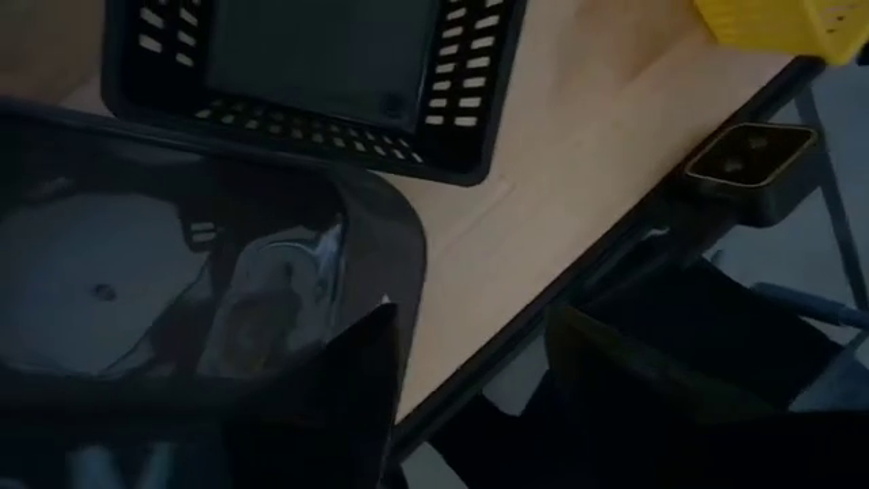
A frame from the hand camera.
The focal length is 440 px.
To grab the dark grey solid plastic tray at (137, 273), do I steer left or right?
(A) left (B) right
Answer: A
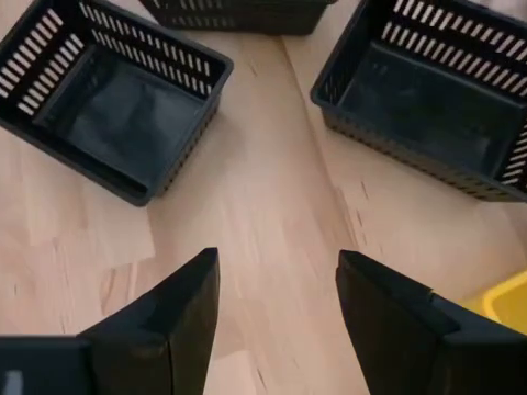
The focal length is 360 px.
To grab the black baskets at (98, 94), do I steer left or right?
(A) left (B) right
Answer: A
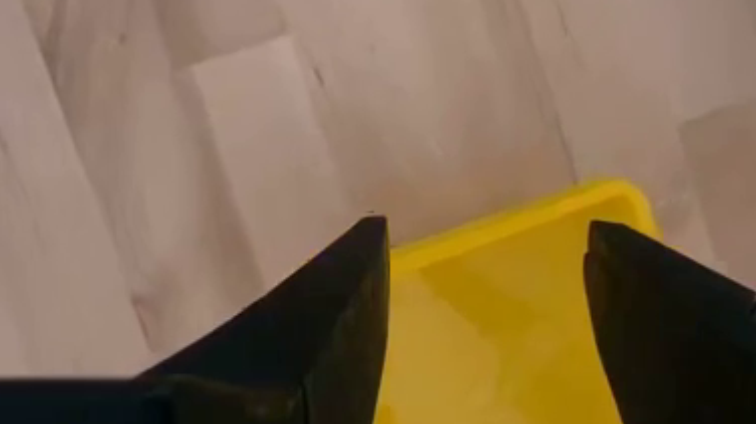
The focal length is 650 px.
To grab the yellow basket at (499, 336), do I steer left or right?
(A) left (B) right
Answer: B
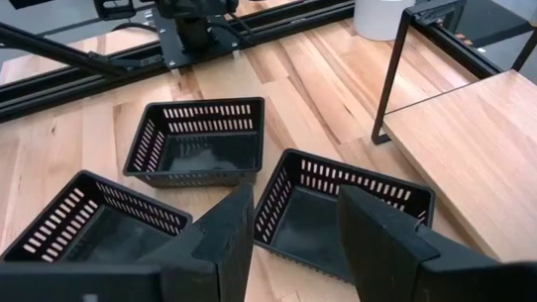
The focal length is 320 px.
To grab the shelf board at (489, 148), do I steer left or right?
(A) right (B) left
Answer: A
